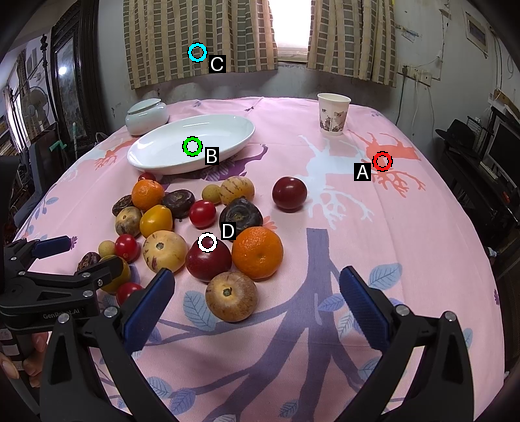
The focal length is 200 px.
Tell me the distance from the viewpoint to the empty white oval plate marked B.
About 371 mm.

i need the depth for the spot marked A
About 296 mm.

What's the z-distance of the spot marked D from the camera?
About 168 mm.

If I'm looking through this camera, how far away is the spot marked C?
About 739 mm.

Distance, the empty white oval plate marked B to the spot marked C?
About 789 mm.

